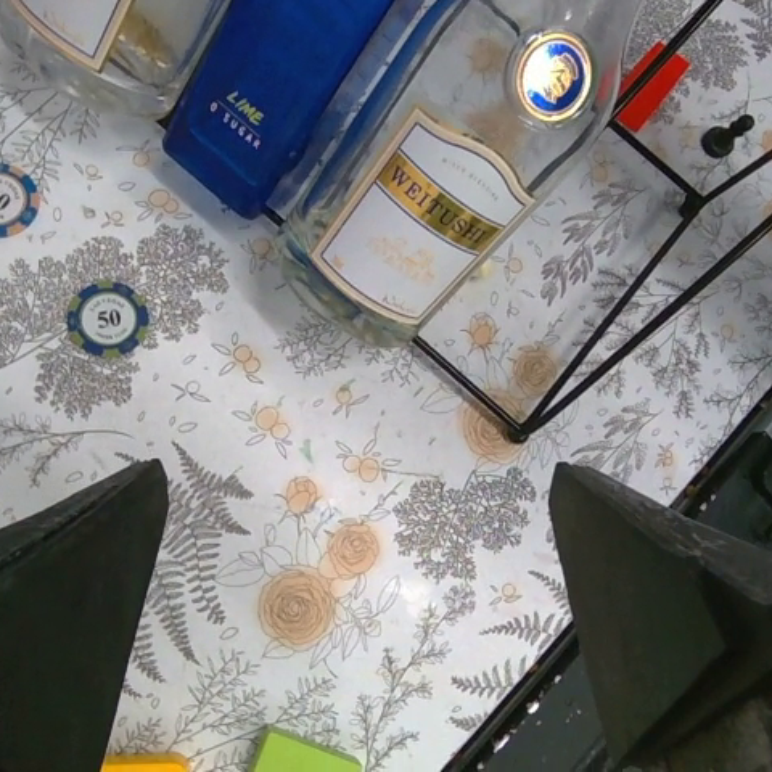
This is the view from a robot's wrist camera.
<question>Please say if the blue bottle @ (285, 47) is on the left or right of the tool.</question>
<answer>left</answer>
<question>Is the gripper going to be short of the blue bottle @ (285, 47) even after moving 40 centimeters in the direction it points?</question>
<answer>no</answer>
